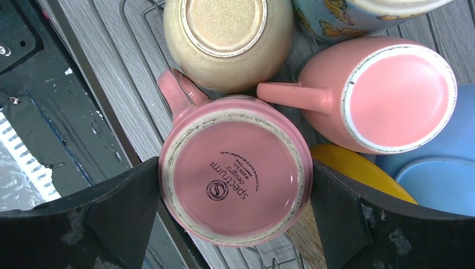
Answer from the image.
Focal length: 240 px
Prompt: which direction does the yellow plate @ (343,159) need to be dragged to reach the blue mug @ (432,170), right or left?
Options: right | left
Response: right

Prompt: Does the straight-line distance between the gripper's fingertips and the pink mug @ (373,92) exceed 7 inches?
Options: Yes | No
Response: No

Prompt: To reach the pink mug @ (373,92) in this image, which way should the blue mug @ (432,170) go vertically?
Options: up | down
Response: up

Prompt: relative to the yellow plate @ (343,159), is the pink mug @ (373,92) down or up in the photo
Options: up | down
Response: up

